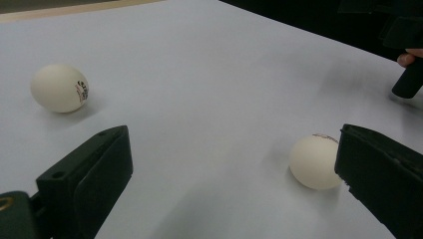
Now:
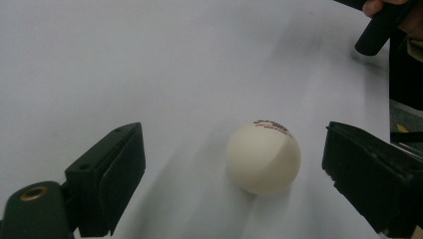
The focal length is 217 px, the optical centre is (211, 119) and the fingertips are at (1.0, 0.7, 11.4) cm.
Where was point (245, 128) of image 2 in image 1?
[306, 138]
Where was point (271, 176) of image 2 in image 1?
[329, 173]
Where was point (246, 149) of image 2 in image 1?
[309, 152]
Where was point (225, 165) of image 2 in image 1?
[287, 170]
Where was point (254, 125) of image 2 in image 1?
[313, 136]
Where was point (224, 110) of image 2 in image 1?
[283, 129]
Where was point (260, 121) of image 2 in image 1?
[318, 134]
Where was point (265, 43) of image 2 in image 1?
[313, 82]
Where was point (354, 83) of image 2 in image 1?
[392, 118]
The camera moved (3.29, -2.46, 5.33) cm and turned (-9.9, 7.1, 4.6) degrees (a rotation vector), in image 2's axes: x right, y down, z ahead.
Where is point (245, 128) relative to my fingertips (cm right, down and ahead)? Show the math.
Match in image 1: (306, 138)
Lens distortion: small
Without the rotation = (306, 138) rotated by (9.9, -7.1, -4.6) degrees = (275, 94)
Parallax in y = 94 - 128 = -34 px
Pixels from centre = 94 - 119 = -25 px
Depth = (focal length × move down - pixels from centre × move ahead) / parallax = (217 × (-2.46) - (-25) × 5.33) / (-34) = (-533.82 - (-133.25)) / (-34) = -400.57 / (-34) = 11.8 cm
Right of the camera = (x - centre x) × depth / focal length = (245 - 211) × 11.8 / 217 = 1.8 cm
Down from the camera = (y - centre y) × depth / focal length = (128 - 119) × 11.8 / 217 = 0.5 cm
From the fingertips = (right, down, depth) - fingertips = (1.8, 0.5, 11.8) - (1.0, 0.7, 11.4) = (0.8, -0.2, 0.4) cm
Would the fingertips close on that exact spot? yes
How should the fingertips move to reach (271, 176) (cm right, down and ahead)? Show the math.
Match in image 1: (329, 173)
Lens distortion: small
Without the rotation = (329, 173) rotated by (9.9, -7.1, -4.6) degrees = (296, 125)
Parallax in y = 125 - 176 = -51 px
Pixels from centre = 125 - 119 = 6 px
Depth = (focal length × move down - pixels from centre × move ahead) / parallax = (217 × (-2.46) - 6 × 5.33) / (-51) = (-533.82 - 31.98) / (-51) = -565.8 / (-51) = 11.1 cm
Right of the camera = (x - centre x) × depth / focal length = (271 - 211) × 11.1 / 217 = 3.1 cm
Down from the camera = (y - centre y) × depth / focal length = (176 - 119) × 11.1 / 217 = 2.9 cm
From the fingertips = (right, down, depth) - fingertips = (3.1, 2.9, 11.1) - (1.0, 0.7, 11.4) = (2.1, 2.2, -0.3) cm
Would the fingertips close on that exact spot? no
